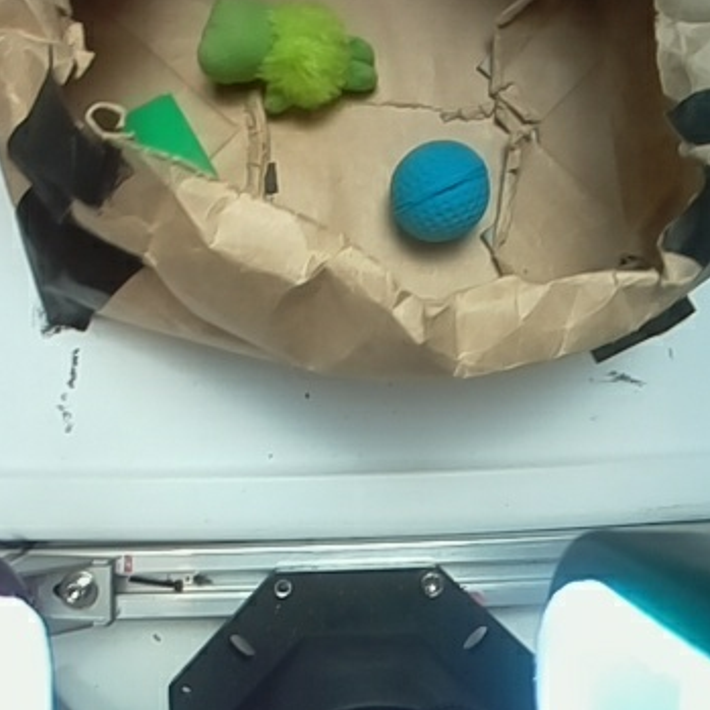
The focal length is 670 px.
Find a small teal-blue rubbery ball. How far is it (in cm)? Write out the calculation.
Location: (438, 182)
Endpoints: (440, 141), (440, 241)
Size in the image = 241 − 141 = 100 px
True size ≈ 3.9 cm
Distance from the camera = focal length × true size / size in the image = 670 × 3.9 / 100 = 26.1 cm
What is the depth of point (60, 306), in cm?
29.0
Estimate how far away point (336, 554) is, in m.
0.282
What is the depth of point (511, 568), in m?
0.282
